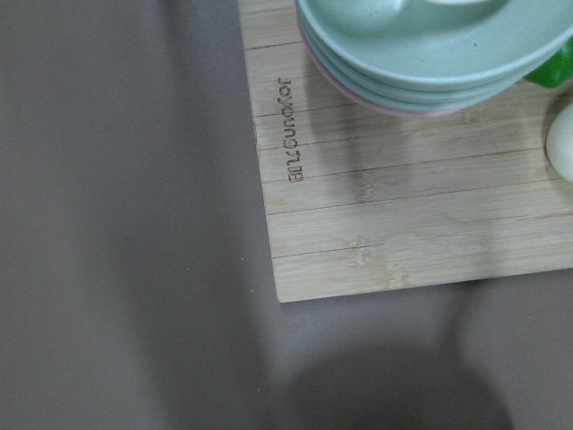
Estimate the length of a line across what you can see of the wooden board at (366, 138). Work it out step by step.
Physical span ≈ 20.3 cm
Opposite edges: (258, 151), (555, 117)
Apparent span = √((555 − 258)² + (151 − 117)²) = 299 px
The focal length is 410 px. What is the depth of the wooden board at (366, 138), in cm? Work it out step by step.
Distance from the camera = focal length × physical span / apparent span = 410 × 20.3 / 299 = 27.8 cm
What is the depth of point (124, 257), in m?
0.311
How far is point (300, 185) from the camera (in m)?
0.287
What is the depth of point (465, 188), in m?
0.285
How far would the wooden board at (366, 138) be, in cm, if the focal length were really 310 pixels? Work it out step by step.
Distance from the camera = focal length × physical span / apparent span = 310 × 20.3 / 299 = 21.0 cm
